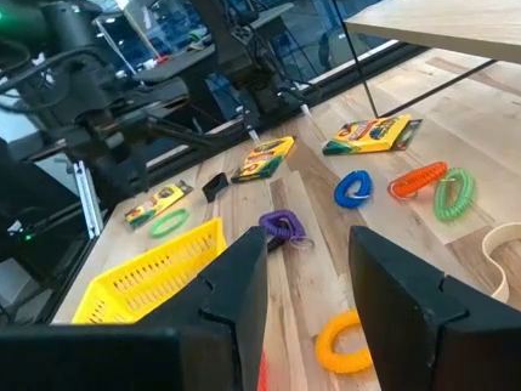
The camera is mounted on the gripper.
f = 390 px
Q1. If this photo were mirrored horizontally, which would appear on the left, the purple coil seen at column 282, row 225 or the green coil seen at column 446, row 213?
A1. the green coil

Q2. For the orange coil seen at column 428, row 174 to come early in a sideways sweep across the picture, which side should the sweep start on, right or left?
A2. right

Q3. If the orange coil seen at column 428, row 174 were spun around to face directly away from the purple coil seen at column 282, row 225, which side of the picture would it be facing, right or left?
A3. right

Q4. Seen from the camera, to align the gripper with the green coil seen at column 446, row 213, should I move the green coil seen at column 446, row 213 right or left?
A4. left

